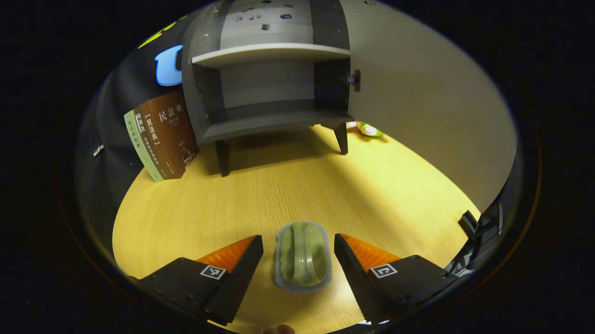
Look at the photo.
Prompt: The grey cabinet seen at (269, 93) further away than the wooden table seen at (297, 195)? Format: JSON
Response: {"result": true}

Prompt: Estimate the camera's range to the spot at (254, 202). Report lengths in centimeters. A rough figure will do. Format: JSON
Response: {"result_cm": 27}

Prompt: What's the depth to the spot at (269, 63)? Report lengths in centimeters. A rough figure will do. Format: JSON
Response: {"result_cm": 41}

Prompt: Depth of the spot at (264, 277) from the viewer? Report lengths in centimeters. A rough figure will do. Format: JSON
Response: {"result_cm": 15}

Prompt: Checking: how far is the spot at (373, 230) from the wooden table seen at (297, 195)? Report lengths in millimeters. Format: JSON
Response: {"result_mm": 162}

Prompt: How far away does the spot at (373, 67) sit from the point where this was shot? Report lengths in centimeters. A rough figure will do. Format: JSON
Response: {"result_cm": 19}

